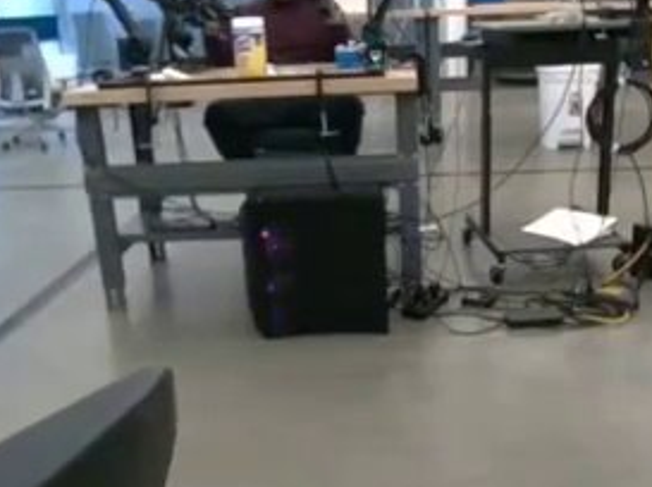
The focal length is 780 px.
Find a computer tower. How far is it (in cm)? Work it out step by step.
Location: (311, 230)
Endpoints: (246, 265), (386, 258)
Size in pixels = √((386 − 246)² + (265 − 258)²) = 140 px
Actual size ≈ 48.9 cm
Distance = focal length × actual size ÷ size in pixels = 780 × 48.9 ÷ 140 = 272.4 cm
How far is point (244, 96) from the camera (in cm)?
275.9
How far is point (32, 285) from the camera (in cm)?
336.3
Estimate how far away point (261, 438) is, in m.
2.148
